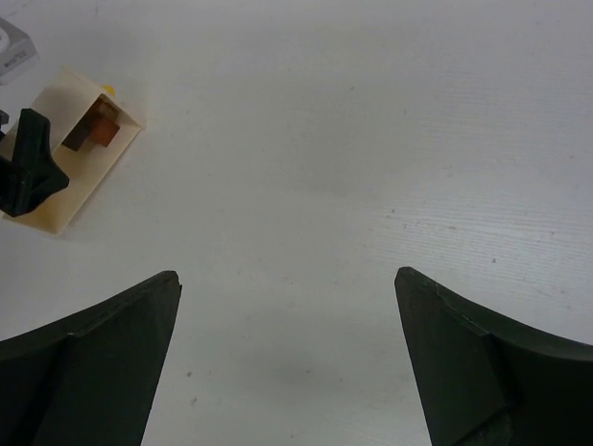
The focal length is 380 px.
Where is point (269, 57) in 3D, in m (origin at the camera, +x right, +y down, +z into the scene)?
(-0.031, -0.187, 0.430)

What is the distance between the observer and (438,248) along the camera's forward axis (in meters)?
0.353

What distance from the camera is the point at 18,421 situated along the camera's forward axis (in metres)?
0.065

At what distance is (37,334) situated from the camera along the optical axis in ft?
0.280

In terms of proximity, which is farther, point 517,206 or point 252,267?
point 252,267

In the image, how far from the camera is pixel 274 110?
418 mm

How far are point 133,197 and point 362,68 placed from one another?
0.977 ft

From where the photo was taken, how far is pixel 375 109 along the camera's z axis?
0.389 metres

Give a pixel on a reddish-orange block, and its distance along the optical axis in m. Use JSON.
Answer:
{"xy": [107, 130], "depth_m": 0.449}

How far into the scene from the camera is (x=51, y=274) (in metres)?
0.463

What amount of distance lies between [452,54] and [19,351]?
1.369 ft

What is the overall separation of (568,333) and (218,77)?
435 mm

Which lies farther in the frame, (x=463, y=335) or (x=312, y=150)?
(x=312, y=150)

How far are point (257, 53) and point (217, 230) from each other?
207mm

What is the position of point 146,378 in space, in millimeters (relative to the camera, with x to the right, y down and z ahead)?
(-46, 48, 116)

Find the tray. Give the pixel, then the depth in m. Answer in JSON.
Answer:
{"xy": [72, 187], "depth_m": 0.447}

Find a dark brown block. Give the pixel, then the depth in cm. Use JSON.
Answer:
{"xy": [82, 135], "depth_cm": 44.3}

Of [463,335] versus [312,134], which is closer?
[463,335]

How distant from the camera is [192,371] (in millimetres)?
397

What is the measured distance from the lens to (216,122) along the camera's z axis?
17.14 inches
